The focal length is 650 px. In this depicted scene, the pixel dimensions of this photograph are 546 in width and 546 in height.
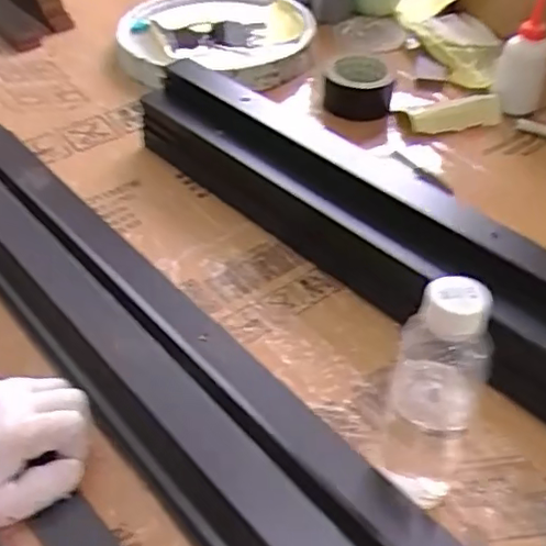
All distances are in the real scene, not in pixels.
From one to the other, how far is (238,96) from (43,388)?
348 mm

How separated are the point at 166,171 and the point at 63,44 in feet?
1.066

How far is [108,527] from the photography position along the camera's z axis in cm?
44.0

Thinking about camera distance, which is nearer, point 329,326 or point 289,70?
point 329,326

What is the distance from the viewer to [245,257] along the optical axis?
636 mm

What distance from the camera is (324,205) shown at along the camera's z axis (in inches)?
23.45

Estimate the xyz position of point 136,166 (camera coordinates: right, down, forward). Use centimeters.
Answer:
(-15.0, -11.7, 71.1)

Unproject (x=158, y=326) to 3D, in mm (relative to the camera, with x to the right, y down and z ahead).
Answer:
(-93, 44, 527)

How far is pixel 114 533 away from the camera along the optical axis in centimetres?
43.9

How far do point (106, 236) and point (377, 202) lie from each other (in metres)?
0.255

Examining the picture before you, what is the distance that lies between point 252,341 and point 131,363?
0.125 meters

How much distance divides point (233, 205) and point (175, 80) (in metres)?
0.158

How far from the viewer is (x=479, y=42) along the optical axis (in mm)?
847

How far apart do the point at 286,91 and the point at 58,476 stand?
1.825ft

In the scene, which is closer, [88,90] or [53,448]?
[53,448]

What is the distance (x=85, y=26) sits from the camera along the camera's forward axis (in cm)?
101.1

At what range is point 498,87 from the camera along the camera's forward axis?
0.758 m

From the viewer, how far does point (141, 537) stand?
0.441 meters

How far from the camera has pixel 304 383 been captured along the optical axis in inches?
21.23

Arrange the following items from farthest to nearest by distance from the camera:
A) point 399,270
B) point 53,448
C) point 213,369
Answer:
point 399,270
point 213,369
point 53,448

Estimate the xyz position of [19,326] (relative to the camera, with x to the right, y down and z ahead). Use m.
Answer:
(-0.220, 0.047, 0.562)

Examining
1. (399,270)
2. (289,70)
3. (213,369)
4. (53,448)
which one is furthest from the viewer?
(289,70)

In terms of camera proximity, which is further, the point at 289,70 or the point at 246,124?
the point at 289,70
